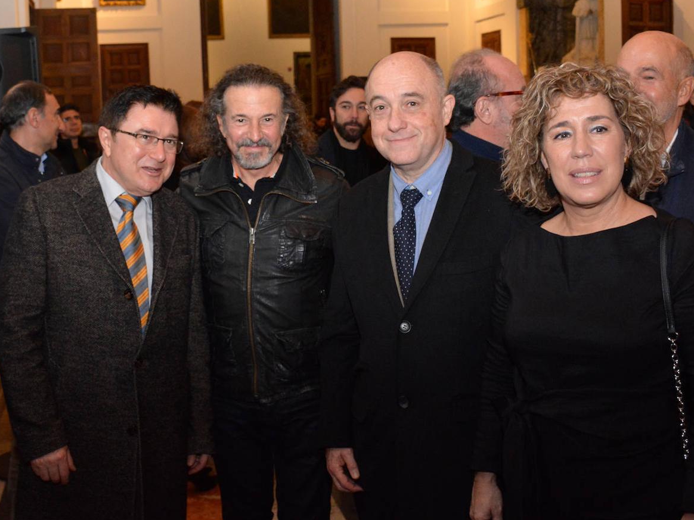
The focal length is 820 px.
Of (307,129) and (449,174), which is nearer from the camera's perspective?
(449,174)

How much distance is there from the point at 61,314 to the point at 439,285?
4.17 feet

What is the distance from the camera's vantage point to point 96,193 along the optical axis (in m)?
2.84

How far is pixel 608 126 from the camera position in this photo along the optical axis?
2286 mm

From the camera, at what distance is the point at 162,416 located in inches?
114

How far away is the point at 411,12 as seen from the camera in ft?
51.5

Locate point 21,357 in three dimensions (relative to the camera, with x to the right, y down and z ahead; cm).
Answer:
(-107, 32, 270)

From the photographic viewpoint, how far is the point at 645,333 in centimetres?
212

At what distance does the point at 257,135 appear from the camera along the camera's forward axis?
3.07 metres

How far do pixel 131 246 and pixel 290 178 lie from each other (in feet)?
2.18

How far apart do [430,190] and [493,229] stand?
0.85 feet

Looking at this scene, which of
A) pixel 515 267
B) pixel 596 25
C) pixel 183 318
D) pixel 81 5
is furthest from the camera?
pixel 81 5

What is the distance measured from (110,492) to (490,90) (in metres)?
2.34

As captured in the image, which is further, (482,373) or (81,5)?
(81,5)

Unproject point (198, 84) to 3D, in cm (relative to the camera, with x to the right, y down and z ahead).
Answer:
(-280, -330, 1537)

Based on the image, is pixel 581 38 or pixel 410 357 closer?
pixel 410 357

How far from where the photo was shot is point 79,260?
9.03 ft

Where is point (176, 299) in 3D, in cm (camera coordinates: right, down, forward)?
(-61, 14, 292)

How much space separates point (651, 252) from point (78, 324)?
1832 mm

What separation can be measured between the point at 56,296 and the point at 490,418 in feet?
4.85

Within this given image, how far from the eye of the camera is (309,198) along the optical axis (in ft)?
10.3

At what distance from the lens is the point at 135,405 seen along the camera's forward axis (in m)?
2.82

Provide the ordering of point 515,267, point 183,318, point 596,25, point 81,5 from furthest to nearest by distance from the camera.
1. point 81,5
2. point 596,25
3. point 183,318
4. point 515,267
